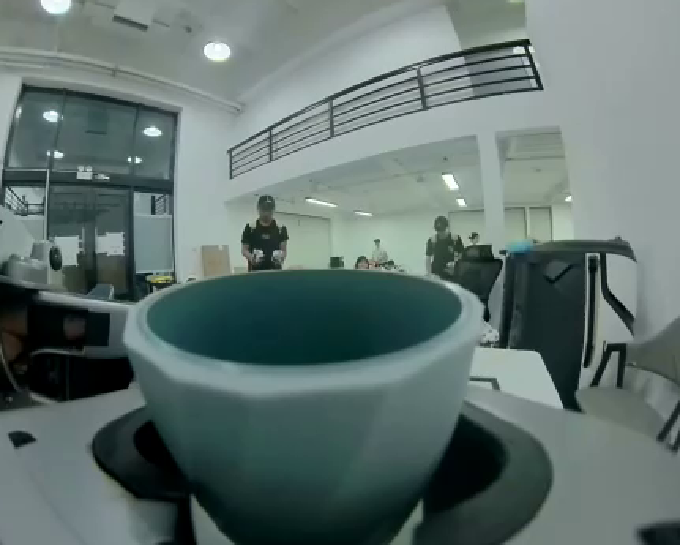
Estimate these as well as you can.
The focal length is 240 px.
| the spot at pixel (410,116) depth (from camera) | 285 centimetres |
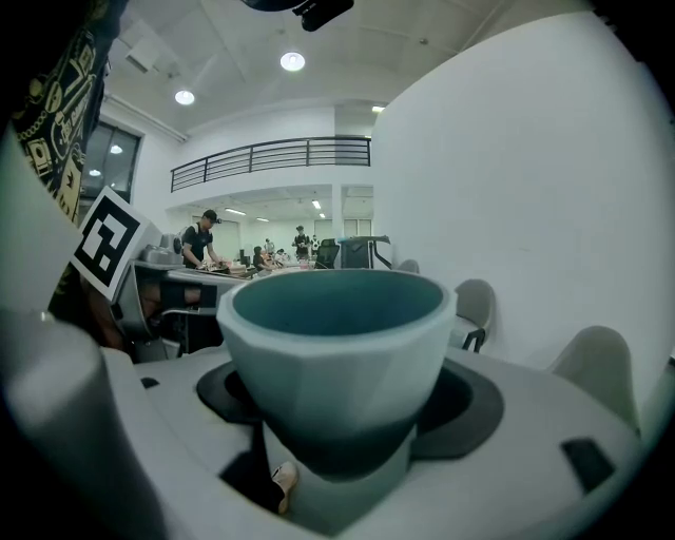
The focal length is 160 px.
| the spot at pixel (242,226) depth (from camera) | 681 centimetres |
